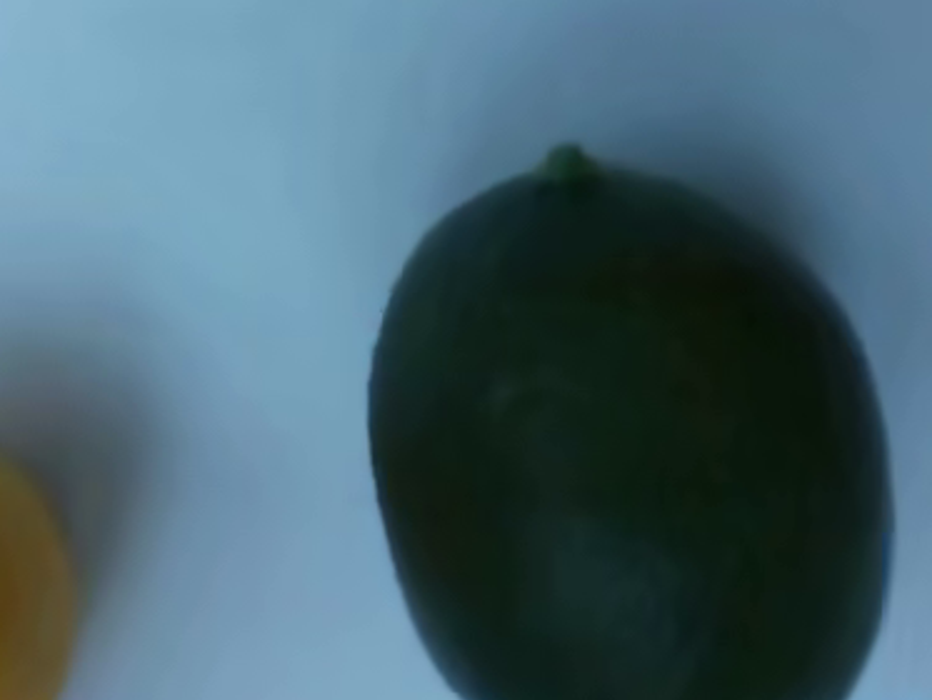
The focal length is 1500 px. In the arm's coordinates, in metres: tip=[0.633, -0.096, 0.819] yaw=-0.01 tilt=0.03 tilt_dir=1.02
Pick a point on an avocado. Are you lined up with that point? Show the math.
Avocado: at (628, 461)
Going straight down, the gripper lands at: (436, 338)
Error right in the image ≈ 0.018 m
Error up in the image ≈ -0.007 m
Image right, in the arm's axes = (cos(yaw), sin(yaw)) = (cos(-0.01), sin(-0.01)) = (1.000, -0.010)
Image up, in the arm's axes = (-sin(yaw), cos(yaw)) = (0.010, 1.000)
Move = error right × image right + error up × image up = 0.018 × (1.000, -0.010) + (-0.007) × (0.010, 1.000) = (0.018, -0.007) m
Target = tip + move = (0.633, -0.096) + (0.018, -0.007) = (0.651, -0.103) m
Distance to move = √(0.018² + (-0.007)²) = 0.019 m
Lined up (within 0.02 m)? 0.019 < 0.02, so yes
